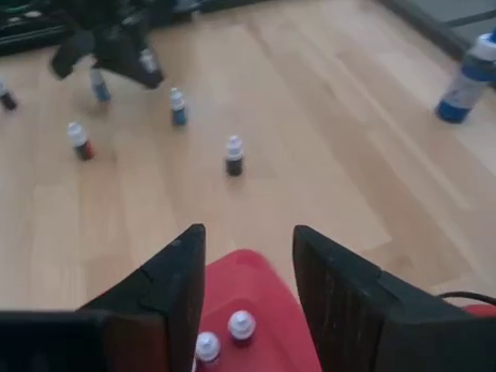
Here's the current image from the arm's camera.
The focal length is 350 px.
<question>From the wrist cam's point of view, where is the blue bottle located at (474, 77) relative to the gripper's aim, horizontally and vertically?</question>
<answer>Right 25.5 centimeters, then up 3.7 centimeters.</answer>
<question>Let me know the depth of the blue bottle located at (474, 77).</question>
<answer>36.0 centimeters.</answer>
